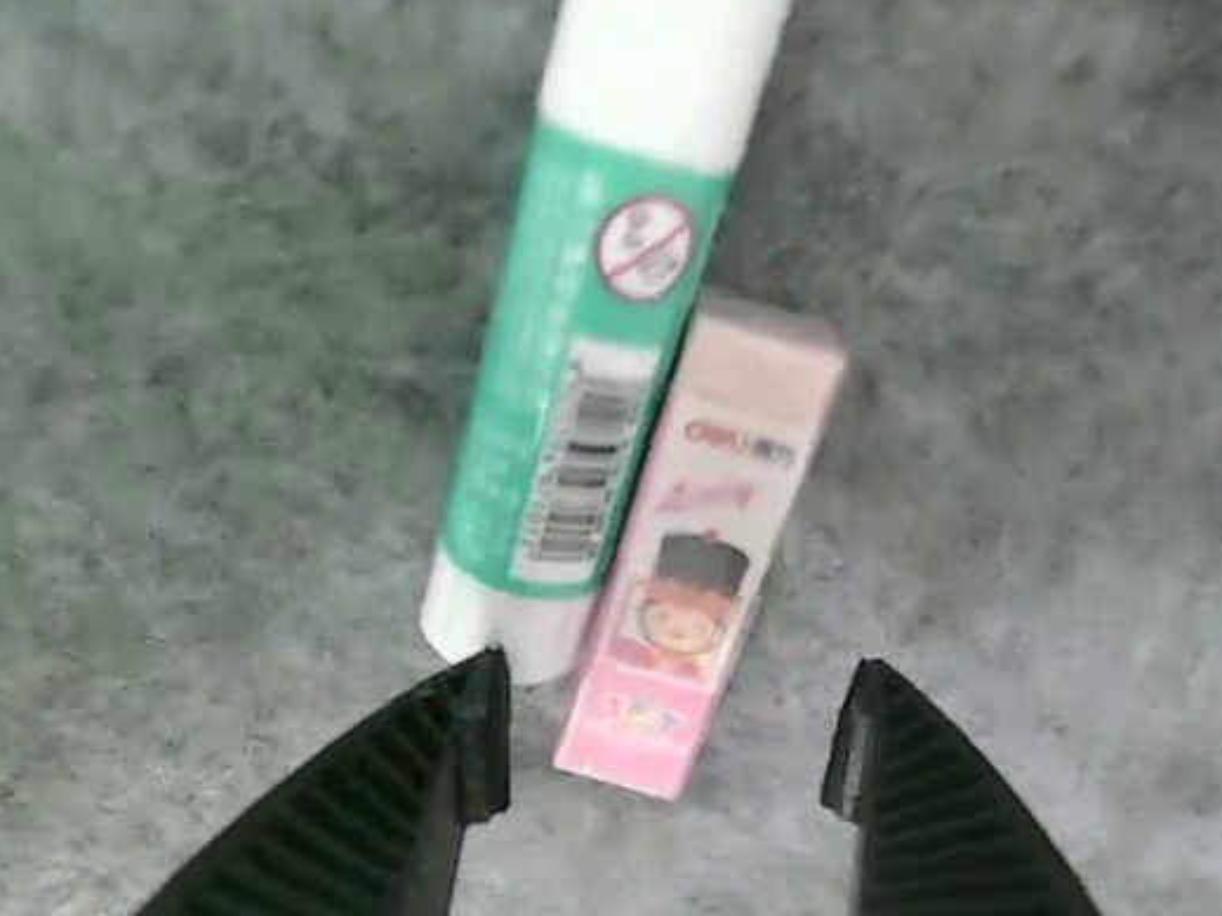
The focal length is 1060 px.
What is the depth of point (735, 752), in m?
0.149
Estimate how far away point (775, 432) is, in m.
0.113
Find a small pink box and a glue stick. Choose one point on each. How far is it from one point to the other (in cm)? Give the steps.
Small pink box: pixel (759, 373), depth ~ 11.0 cm
Glue stick: pixel (665, 38), depth ~ 9.4 cm
Gap across the image ~ 2.9 cm
Depth gap = 11.0 - 9.4 = 1.6 cm
Distance = sqrt(gap across the image**2 + depth gap**2) = sqrt(2.9**2 + 1.6**2) = 3.3 cm
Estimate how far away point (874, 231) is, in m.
0.116
